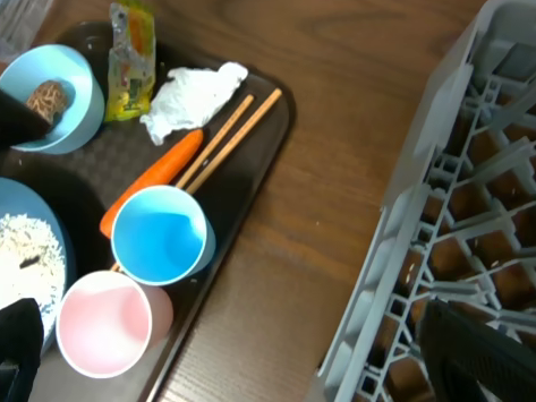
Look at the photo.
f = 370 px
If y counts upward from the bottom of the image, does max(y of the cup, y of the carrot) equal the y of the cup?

no

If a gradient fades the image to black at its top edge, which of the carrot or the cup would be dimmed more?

the carrot

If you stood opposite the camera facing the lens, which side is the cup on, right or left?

right

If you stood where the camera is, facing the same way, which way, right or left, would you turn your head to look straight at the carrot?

left

